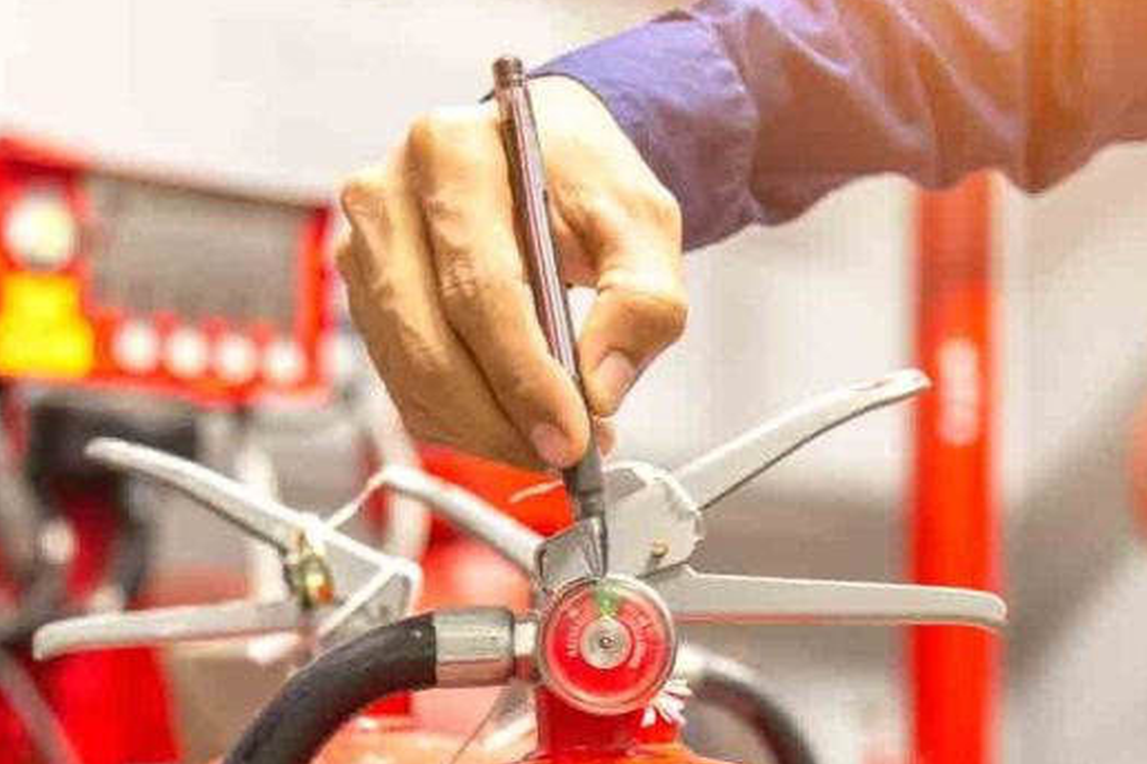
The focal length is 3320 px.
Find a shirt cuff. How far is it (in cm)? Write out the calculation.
Position in the image: (679, 116)
Edge pixels: (625, 32), (747, 223)
Size in pixels = √((747 − 625)² + (223 − 32)²) = 227 px
Real size ≈ 8.9 cm
Distance from the camera = focal length × real size ÷ size in pixels = 3320 × 8.9 ÷ 227 = 130.2 cm
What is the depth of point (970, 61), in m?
1.369
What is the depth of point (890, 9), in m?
1.345
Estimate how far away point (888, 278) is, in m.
3.968
